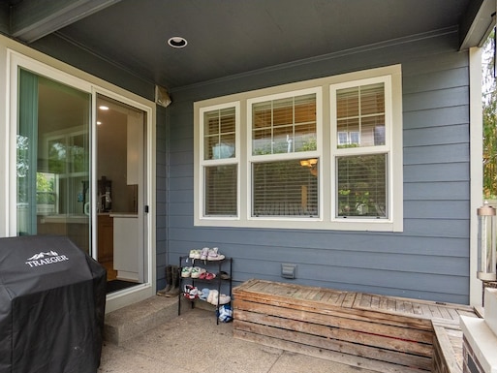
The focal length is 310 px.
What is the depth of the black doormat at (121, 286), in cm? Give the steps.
Endpoints: (107, 293), (139, 283)
True size ≈ 40.0 cm
Size in the image = sqrt((139 - 107)^2 + (293 - 283)^2) = 34 px
Distance = focal length * true size / size in the image = 310 * 40.0 / 34 = 364.7 cm
